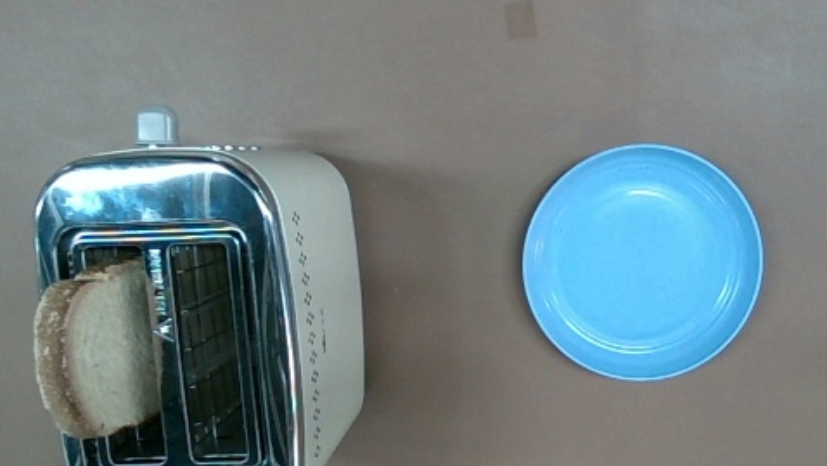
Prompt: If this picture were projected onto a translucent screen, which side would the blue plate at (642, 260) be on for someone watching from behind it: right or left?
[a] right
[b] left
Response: b

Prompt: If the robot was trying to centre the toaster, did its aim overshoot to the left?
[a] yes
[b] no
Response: b

